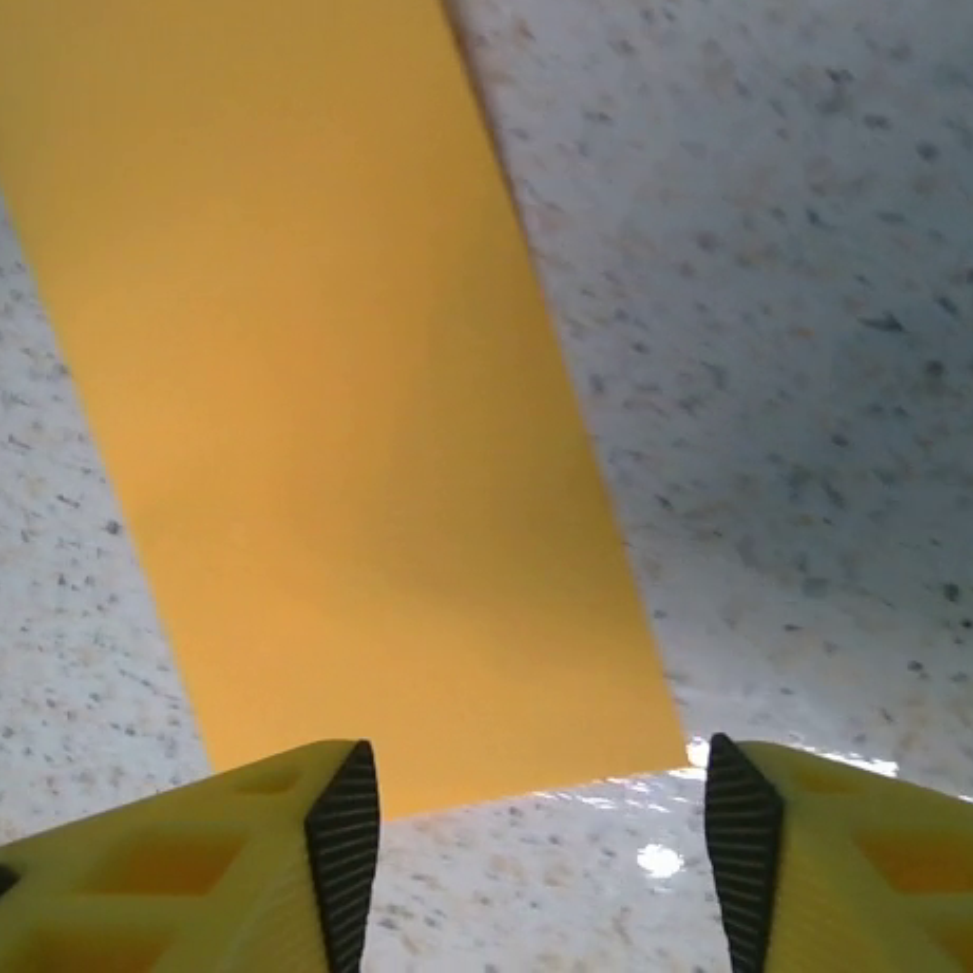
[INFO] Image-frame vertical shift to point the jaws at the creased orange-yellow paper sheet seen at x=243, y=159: up
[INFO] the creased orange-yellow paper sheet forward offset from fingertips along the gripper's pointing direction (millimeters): 97
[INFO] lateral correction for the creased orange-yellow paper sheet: left
